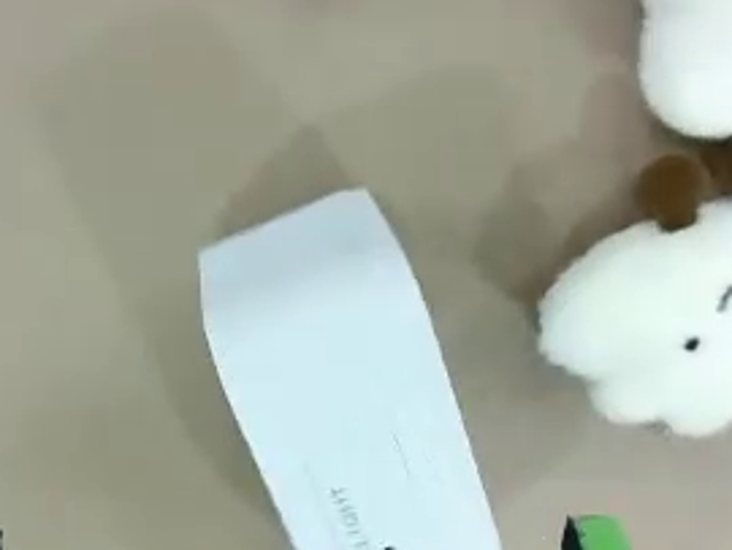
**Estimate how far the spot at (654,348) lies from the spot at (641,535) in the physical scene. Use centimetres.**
Approximately 8.9cm

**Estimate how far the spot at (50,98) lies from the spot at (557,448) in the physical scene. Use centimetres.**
Approximately 17.6cm

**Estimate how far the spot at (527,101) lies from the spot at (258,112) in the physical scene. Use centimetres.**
Approximately 7.2cm

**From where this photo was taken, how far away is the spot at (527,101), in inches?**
Approximately 10.3in

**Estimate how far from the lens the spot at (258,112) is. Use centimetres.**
Approximately 25.7cm

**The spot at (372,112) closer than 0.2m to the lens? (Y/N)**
N

